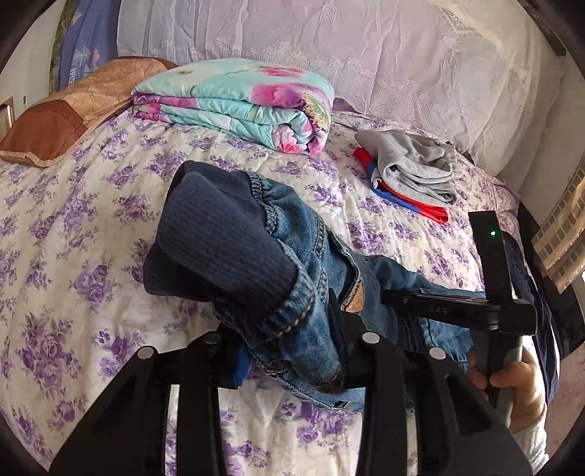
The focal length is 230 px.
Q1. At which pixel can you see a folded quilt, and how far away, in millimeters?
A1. <237, 103>, 357 mm

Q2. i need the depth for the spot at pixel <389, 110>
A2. 646 mm

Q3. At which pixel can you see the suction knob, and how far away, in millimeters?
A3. not found

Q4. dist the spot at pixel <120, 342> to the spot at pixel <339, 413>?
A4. 180 mm

